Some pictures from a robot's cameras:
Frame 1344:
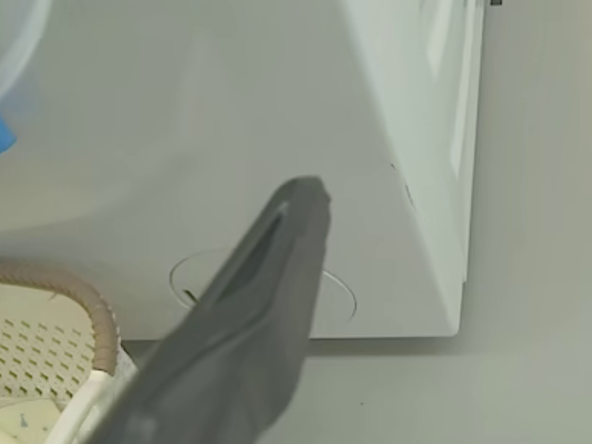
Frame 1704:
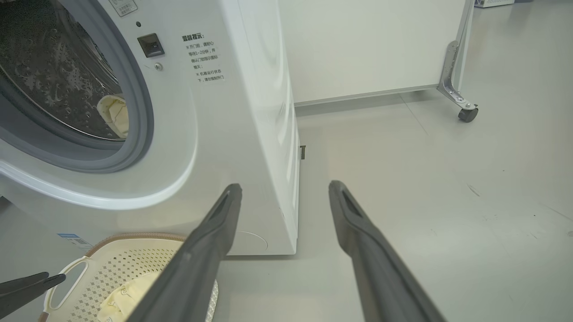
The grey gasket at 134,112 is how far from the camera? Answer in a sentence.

From the lens, the grey gasket at 134,112 is about 290 millimetres away.

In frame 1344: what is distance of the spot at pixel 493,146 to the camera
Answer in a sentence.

Relative to the camera, the spot at pixel 493,146 sits at a depth of 590 millimetres.

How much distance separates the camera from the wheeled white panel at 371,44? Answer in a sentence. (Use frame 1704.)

The photo places the wheeled white panel at 371,44 at a depth of 733 millimetres.

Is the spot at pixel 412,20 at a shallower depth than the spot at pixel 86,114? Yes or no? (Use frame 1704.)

No.

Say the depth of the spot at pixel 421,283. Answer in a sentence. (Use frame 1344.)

The camera sees the spot at pixel 421,283 at a depth of 438 millimetres.

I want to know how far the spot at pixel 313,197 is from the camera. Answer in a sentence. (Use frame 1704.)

Looking through the camera, the spot at pixel 313,197 is about 637 millimetres away.

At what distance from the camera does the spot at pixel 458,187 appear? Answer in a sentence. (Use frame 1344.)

Relative to the camera, the spot at pixel 458,187 sits at a depth of 491 millimetres.

